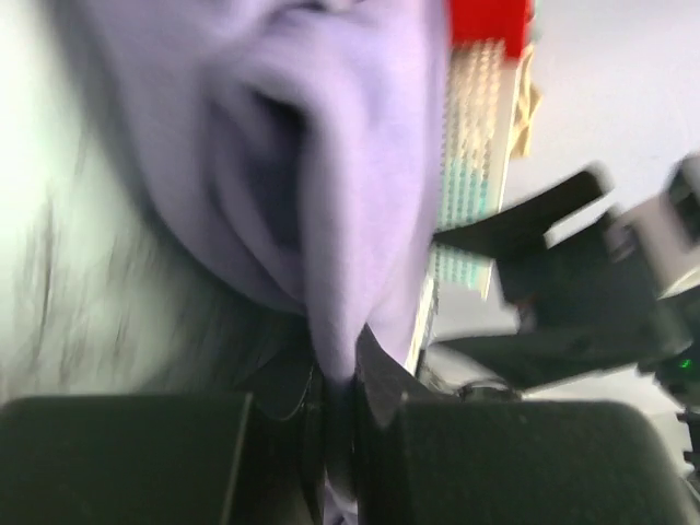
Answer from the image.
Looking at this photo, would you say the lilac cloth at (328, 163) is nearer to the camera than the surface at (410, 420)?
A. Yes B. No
B.
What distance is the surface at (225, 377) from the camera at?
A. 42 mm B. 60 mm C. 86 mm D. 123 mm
D.
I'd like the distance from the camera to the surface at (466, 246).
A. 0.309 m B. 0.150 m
A.
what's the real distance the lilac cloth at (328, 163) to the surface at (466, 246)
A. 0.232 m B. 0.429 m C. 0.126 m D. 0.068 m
A.
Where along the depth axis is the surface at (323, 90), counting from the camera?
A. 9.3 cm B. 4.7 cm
A.
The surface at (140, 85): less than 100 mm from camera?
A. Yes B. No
A.
